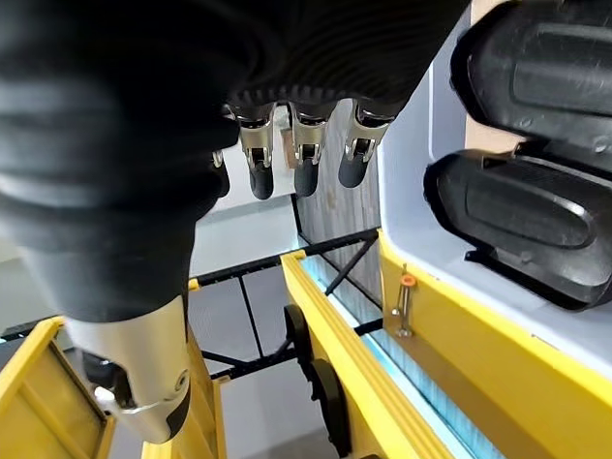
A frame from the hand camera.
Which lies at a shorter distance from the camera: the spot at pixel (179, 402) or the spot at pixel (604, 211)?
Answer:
Looks like the spot at pixel (179, 402).
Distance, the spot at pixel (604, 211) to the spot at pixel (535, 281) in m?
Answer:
My estimate is 0.108 meters.
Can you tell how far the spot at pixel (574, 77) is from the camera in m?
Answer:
Roughly 0.277 meters from the viewpoint.
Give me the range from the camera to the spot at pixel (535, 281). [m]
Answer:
I'd say 0.365 meters.
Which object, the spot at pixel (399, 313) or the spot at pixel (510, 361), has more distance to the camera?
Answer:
The spot at pixel (399, 313), by depth.
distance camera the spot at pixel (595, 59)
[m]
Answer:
Close to 0.258 meters.
